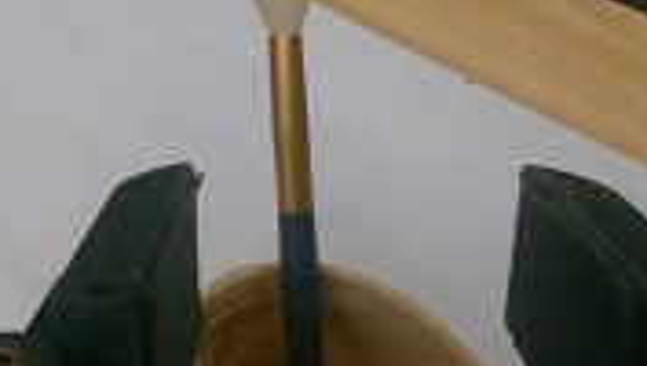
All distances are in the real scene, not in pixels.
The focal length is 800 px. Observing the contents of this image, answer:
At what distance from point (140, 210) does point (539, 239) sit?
0.048m

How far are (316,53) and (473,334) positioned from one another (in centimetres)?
13.4

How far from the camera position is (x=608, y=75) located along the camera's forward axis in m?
0.343

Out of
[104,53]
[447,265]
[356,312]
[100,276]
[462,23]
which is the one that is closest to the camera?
[100,276]

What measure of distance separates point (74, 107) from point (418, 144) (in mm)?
133

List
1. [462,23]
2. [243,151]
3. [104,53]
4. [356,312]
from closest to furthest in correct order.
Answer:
[356,312], [243,151], [104,53], [462,23]

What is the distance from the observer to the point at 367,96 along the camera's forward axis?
30.9 cm

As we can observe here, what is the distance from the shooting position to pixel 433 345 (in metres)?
0.167

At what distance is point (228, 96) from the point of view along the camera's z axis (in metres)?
0.309

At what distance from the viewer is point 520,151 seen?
0.957ft

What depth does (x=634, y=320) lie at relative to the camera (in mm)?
76

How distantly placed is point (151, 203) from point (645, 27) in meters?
0.320

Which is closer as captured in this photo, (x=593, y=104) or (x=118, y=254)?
(x=118, y=254)

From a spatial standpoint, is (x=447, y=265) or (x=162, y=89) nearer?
(x=447, y=265)

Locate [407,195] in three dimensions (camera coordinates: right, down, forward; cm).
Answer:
(2.9, 0.5, 28.0)

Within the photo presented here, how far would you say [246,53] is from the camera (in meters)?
0.323

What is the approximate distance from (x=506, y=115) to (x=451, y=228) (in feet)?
0.187

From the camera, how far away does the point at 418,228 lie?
0.890 feet

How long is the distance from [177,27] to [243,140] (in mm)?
70

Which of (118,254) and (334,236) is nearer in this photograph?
(118,254)

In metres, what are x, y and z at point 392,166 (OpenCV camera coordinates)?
(0.025, -0.006, 0.288)

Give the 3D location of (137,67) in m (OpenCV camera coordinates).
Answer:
(-0.075, -0.046, 0.318)

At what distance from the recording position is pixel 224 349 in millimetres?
180
